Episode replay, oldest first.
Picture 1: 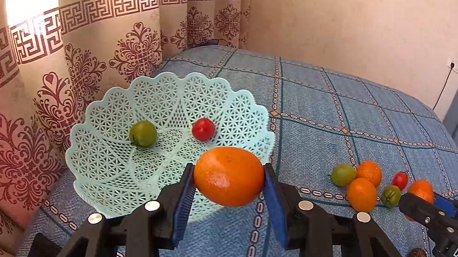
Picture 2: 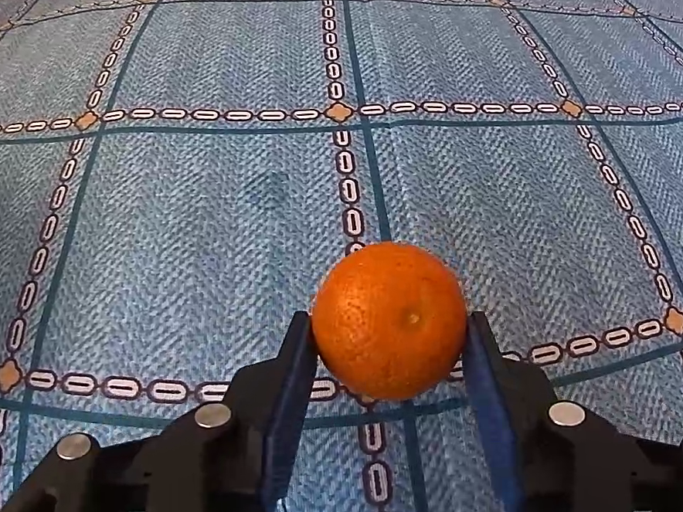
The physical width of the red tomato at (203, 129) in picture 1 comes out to 2.9 centimeters.
